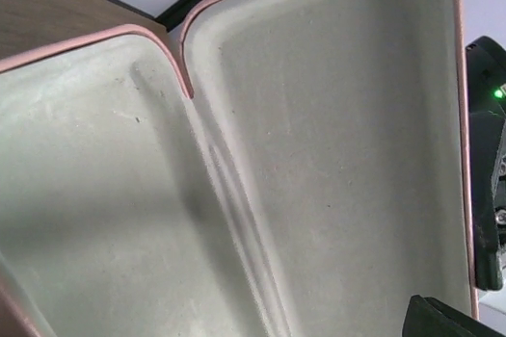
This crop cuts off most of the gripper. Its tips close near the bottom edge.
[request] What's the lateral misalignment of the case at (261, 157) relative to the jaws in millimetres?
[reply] right by 7 mm
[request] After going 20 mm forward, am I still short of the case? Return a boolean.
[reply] true
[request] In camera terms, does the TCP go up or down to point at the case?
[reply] up
